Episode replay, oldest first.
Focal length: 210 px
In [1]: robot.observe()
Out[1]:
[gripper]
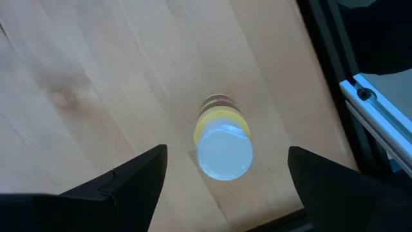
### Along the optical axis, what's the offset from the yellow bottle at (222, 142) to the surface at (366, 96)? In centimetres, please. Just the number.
7.7

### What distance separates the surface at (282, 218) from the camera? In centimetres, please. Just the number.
21.7

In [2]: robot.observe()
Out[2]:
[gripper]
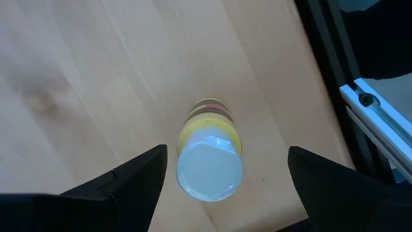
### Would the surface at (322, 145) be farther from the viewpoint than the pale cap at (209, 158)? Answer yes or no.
yes

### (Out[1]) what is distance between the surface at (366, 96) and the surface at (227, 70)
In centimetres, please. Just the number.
12.0

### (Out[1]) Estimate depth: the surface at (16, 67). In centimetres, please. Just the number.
18.8

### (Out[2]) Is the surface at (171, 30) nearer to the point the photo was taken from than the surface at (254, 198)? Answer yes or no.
yes

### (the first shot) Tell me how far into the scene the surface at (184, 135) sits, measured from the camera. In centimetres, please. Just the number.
19.9

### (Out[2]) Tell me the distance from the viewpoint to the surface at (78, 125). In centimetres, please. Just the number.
18.1

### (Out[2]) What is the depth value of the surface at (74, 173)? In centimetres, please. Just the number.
19.1

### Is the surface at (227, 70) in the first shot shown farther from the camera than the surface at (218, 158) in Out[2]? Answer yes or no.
yes

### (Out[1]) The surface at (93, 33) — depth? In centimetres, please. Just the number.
18.0

